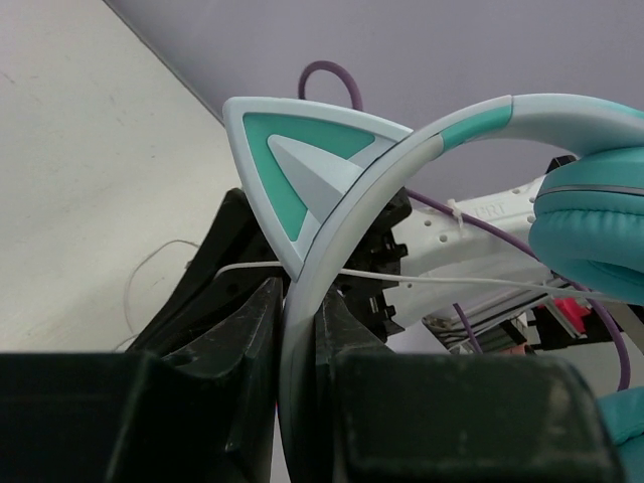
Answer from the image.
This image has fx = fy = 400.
Query: Locate a cat ear and estimate the distance from the camera (centimetres).
Result: (302, 166), 10.9 centimeters
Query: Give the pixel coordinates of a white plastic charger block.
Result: I don't see the white plastic charger block anywhere in the frame.
Query: Looking at this photo, what's the depth of the spot at pixel (615, 170)?
Result: It's 11.6 centimeters away.
